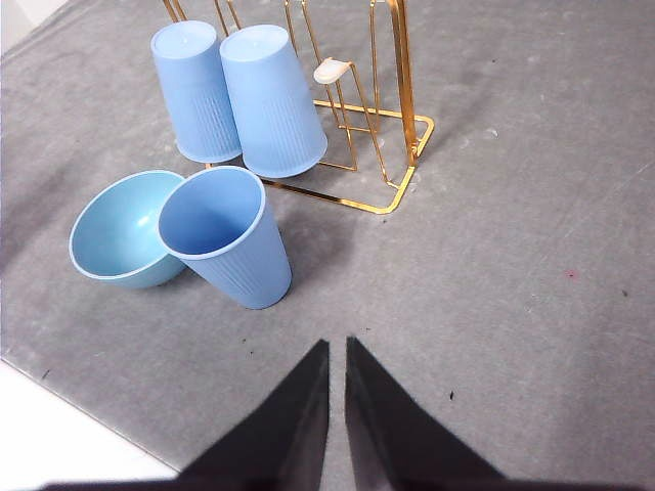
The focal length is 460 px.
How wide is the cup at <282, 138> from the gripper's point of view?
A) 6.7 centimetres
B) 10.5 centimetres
A
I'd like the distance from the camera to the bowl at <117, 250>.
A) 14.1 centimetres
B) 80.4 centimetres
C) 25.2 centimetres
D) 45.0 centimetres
D
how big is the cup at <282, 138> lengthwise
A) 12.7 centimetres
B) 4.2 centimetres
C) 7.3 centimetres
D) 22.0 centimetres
A
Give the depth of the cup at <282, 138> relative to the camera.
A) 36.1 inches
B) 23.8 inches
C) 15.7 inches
C
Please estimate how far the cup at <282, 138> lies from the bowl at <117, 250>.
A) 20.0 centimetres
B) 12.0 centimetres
A
